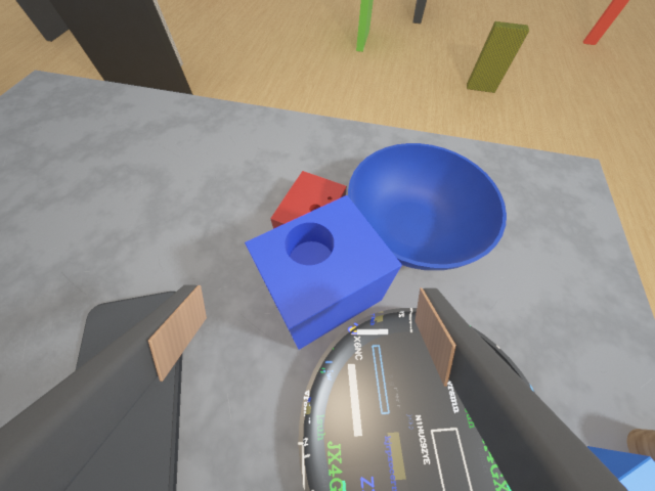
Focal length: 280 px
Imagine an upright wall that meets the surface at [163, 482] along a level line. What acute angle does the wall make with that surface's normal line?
1°.
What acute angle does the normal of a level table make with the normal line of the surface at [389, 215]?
1°.
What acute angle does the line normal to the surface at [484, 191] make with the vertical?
72°.
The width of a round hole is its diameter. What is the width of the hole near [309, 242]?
3.3 cm.
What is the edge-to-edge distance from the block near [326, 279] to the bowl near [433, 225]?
0.4 cm.
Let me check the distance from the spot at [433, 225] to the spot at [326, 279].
15.1 cm.
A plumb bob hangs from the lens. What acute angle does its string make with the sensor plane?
61°.
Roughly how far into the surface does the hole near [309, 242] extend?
2.7 cm.
